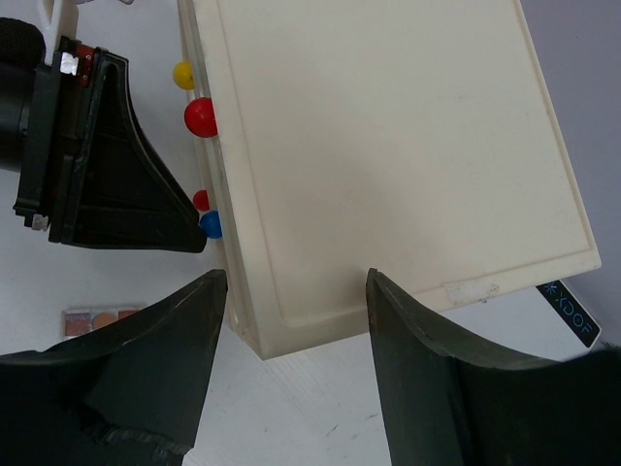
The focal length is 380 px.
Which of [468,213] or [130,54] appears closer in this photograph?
[468,213]

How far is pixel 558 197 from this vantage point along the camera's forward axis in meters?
0.183

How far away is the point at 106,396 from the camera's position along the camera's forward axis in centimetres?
6.4

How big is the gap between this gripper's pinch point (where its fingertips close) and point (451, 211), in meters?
0.075

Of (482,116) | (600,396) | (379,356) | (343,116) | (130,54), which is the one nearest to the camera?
(600,396)

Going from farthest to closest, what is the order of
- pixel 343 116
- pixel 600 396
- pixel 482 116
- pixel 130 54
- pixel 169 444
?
pixel 130 54 > pixel 482 116 > pixel 343 116 > pixel 169 444 > pixel 600 396

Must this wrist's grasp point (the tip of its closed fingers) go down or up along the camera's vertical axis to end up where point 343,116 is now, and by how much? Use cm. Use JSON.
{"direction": "up", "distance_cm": 6.8}

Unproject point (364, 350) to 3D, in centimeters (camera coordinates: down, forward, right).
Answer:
(11.6, 39.3, 5.5)

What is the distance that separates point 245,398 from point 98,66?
294mm

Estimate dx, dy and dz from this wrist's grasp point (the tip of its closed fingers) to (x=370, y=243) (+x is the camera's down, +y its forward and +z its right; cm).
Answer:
(-1.5, 0.3, 3.0)

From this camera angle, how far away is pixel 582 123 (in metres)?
0.340

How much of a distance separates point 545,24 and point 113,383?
0.390 metres

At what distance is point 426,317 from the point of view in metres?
0.097

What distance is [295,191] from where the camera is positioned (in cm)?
14.7

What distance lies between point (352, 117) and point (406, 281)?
0.071 metres

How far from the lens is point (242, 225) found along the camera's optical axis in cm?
13.9

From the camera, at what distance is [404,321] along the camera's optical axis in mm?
94

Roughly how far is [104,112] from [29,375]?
0.176 metres

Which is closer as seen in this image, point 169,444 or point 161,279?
point 169,444

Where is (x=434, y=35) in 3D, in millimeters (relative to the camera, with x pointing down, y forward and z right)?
(-96, 179, 59)

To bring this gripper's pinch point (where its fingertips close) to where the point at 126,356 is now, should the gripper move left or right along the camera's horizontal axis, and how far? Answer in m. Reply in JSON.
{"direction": "left", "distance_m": 0.029}

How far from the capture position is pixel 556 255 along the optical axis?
0.177m

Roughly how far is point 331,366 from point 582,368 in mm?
363

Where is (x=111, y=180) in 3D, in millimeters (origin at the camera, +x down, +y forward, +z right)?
(-32, 204, -108)

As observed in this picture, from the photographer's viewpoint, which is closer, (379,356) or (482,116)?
(379,356)

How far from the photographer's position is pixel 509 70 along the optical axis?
18.8 cm

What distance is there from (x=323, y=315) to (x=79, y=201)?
0.464 ft
